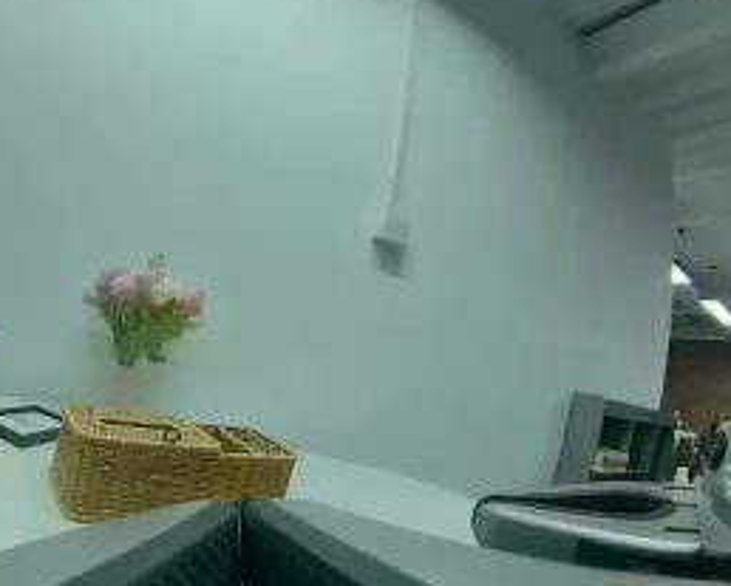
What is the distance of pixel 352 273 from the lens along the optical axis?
113.9 centimetres

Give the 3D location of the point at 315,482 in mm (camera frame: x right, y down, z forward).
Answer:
(-82, 360, 775)

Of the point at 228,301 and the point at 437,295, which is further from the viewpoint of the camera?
the point at 437,295

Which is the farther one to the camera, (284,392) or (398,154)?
(398,154)

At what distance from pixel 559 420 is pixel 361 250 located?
1.15m

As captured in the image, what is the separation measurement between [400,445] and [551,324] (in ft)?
2.63

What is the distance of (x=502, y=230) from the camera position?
1497 millimetres

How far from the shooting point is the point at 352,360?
1.14 m

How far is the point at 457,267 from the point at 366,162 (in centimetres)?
43.4

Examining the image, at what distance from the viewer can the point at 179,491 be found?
0.44m

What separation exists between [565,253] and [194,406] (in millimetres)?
1499

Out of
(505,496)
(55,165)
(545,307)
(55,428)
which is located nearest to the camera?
(505,496)

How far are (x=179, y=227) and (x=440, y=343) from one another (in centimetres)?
82.4

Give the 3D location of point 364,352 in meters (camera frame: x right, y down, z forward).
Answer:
(-0.001, 0.159, 1.156)

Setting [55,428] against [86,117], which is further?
[86,117]

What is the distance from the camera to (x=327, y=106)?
3.639ft

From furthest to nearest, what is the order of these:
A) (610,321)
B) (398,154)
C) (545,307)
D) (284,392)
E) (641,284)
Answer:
1. (641,284)
2. (610,321)
3. (545,307)
4. (398,154)
5. (284,392)

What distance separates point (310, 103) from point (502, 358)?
1023 mm

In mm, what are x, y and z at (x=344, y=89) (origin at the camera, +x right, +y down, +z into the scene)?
(-40, -567, 1142)

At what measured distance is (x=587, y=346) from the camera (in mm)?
1828

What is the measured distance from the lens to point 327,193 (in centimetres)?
109.9

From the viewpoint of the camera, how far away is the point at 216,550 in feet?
0.28

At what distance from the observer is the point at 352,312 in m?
1.14
